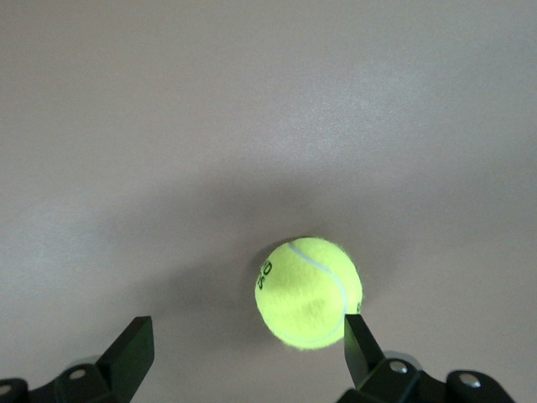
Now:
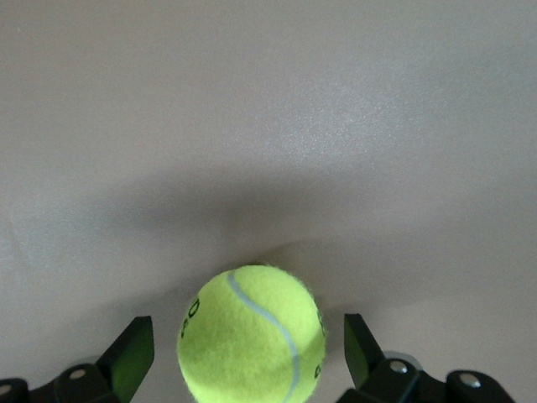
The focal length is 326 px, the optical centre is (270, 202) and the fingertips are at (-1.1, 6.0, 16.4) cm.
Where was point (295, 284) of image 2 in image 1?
[337, 248]
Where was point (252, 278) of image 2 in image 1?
[308, 244]
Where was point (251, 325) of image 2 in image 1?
[313, 274]
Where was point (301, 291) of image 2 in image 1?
[342, 252]
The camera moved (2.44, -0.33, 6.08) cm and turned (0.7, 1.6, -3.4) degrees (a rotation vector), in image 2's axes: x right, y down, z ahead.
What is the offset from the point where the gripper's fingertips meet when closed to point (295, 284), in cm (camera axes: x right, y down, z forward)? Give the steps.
Same point in image 1: (337, 248)
Lens distortion: small
Corrected for the turn = (337, 248) rotated by (-0.7, -1.6, 3.4) degrees = (325, 255)
Disparity in x = 325 − 295 = 30 px
Pixels from centre = 325 − 270 = 55 px
Depth = (focal length × move right − pixels from centre × move ahead) / disparity = (326 × 2.44 − 55 × 6.08) / 30 = (795.44 − 334.4) / 30 = 461.04 / 30 = 15.4 cm
Right of the camera = (x − centre x) × depth / focal length = (295 − 270) × 15.4 / 326 = 1.2 cm
Down from the camera = (y − centre y) × depth / focal length = (284 − 202) × 15.4 / 326 = 3.9 cm
From the fingertips = (right, down, depth) − fingertips = (1.2, 3.9, 15.4) − (-1.1, 6.0, 16.4) = (2.3, -2.1, -1.0) cm
Between the fingers? no
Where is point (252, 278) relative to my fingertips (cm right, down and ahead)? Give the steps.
Same point in image 1: (308, 244)
Lens distortion: small
Corrected for the turn = (308, 244) rotated by (-0.7, -1.6, 3.4) degrees = (296, 250)
Disparity in x = 296 − 252 = 44 px
Pixels from centre = 296 − 270 = 26 px
Depth = (focal length × move right − pixels from centre × move ahead) / disparity = (326 × 2.44 − 26 × 6.08) / 44 = (795.44 − 158.08) / 44 = 637.36 / 44 = 14.5 cm
Right of the camera = (x − centre x) × depth / focal length = (252 − 270) × 14.5 / 326 = -0.8 cm
Down from the camera = (y − centre y) × depth / focal length = (278 − 202) × 14.5 / 326 = 3.4 cm
From the fingertips = (right, down, depth) − fingertips = (-0.8, 3.4, 14.5) − (-1.1, 6.0, 16.4) = (0.3, -2.6, -1.9) cm
Between the fingers? no
